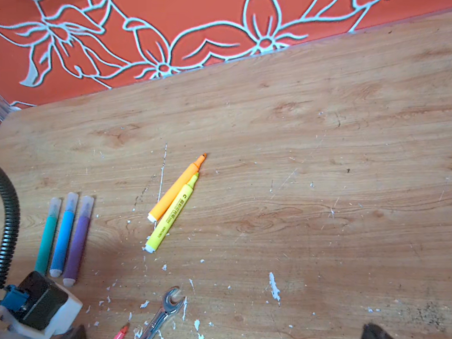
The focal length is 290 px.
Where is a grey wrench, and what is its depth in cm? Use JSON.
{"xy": [169, 308], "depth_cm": 32.2}
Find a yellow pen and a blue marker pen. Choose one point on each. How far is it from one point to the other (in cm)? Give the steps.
Yellow pen: pixel (186, 191), depth ≈ 40.3 cm
Blue marker pen: pixel (59, 256), depth ≈ 40.8 cm
Gap in the image plane ≈ 20.3 cm
Depth gap = 40.8 − 40.3 = 0.5 cm
Distance = √(gap in the image plane² + depth gap²) = √(20.3² + 0.5²) = 20.3 cm
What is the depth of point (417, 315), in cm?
25.0
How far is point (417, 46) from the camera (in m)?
0.431
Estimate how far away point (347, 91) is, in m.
0.425
